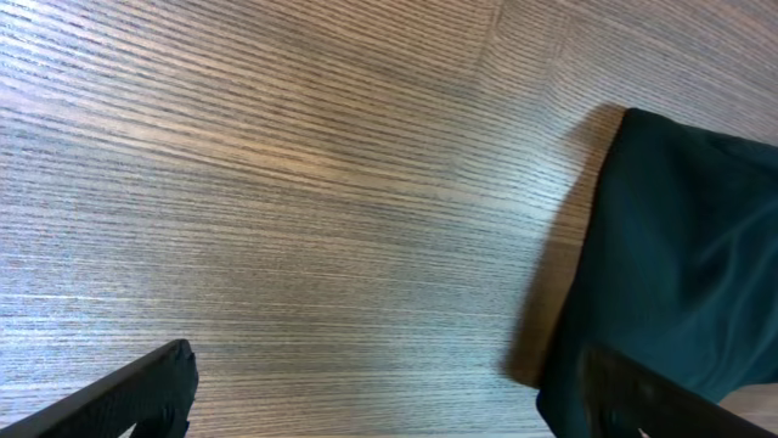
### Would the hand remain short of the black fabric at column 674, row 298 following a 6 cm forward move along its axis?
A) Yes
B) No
A)

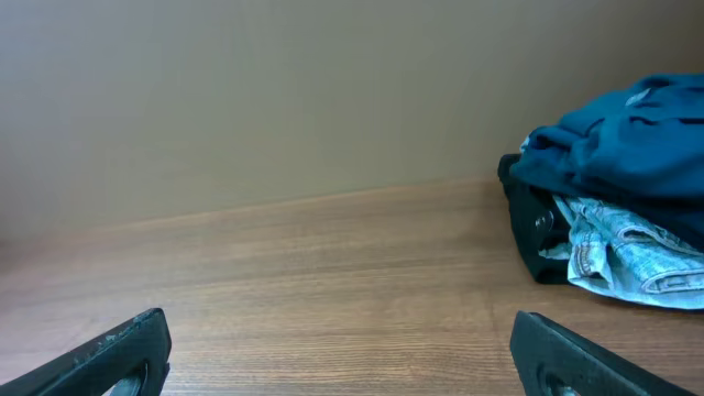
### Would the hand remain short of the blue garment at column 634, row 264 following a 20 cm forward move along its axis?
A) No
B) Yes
A)

